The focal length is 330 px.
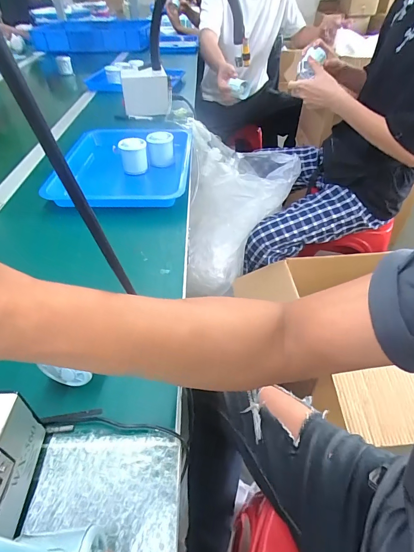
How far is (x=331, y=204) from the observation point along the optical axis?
95.0 cm

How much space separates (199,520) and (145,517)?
49.1cm

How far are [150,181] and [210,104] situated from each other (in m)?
1.060

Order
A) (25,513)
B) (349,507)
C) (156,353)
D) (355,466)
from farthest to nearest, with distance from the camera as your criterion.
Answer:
(355,466), (349,507), (25,513), (156,353)

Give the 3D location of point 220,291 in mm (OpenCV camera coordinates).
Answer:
(42, 47, 1006)

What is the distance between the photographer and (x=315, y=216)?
0.942 meters

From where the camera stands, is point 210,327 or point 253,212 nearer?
point 210,327

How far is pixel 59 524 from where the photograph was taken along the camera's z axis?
0.862 ft

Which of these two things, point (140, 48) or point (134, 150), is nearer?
point (134, 150)

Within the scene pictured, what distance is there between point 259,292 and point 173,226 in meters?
0.461

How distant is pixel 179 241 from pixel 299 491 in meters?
0.407

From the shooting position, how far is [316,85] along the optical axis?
786 mm

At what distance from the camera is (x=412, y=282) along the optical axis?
0.731 feet

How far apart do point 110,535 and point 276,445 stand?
335 millimetres

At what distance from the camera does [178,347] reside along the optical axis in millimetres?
225

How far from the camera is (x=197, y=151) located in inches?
34.15

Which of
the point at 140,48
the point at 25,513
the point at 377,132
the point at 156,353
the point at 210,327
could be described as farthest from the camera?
the point at 140,48

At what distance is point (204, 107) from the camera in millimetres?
1615

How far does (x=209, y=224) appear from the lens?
0.988 m

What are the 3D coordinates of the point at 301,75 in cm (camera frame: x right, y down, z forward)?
(22.8, -48.7, 79.8)

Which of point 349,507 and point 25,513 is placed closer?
point 25,513

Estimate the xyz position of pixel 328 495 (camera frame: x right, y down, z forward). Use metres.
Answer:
(0.163, 0.293, 0.440)

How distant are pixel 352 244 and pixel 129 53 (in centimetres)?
137.3
